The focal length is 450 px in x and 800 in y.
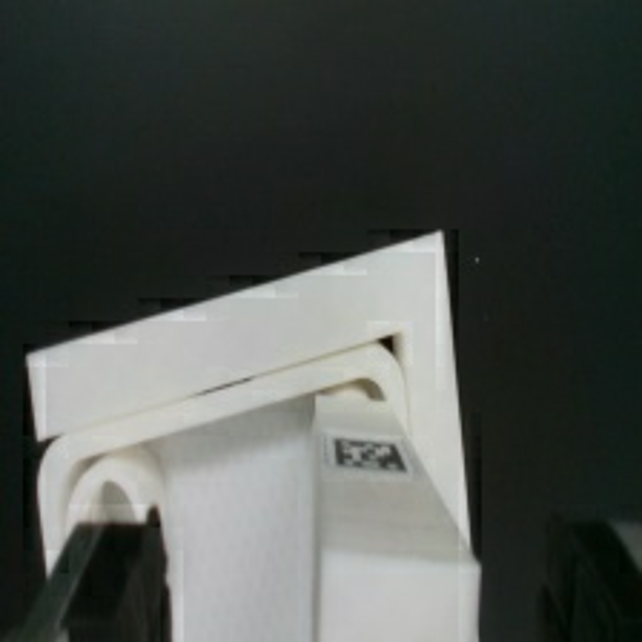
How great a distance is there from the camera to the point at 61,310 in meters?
0.212

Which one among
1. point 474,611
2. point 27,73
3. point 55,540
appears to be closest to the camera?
point 474,611

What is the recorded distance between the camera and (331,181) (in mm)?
214

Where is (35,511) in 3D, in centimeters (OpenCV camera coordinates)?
(-13.6, 5.2, 21.4)

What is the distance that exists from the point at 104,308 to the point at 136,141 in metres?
0.046

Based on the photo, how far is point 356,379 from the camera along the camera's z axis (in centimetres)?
19.1

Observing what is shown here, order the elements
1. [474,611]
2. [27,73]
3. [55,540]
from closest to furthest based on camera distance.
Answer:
[474,611]
[55,540]
[27,73]

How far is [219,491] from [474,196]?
145 mm

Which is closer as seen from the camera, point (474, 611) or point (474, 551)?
point (474, 611)

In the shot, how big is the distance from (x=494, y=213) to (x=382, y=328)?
0.070m

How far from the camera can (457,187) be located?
216 millimetres

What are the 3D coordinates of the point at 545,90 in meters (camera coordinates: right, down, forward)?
(0.105, -0.061, 0.217)

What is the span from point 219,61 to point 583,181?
0.176 meters

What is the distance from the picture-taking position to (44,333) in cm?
21.2

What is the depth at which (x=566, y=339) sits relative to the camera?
8.66 inches

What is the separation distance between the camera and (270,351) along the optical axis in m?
0.188

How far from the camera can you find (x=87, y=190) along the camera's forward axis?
21.1 centimetres

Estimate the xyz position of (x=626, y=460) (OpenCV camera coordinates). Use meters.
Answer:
(0.148, 0.040, 0.223)

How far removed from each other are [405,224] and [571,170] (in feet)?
0.266

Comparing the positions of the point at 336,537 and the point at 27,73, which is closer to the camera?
the point at 336,537

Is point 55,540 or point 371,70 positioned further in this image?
point 371,70

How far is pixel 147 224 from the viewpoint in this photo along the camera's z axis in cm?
21.2

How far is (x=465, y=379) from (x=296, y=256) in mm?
88
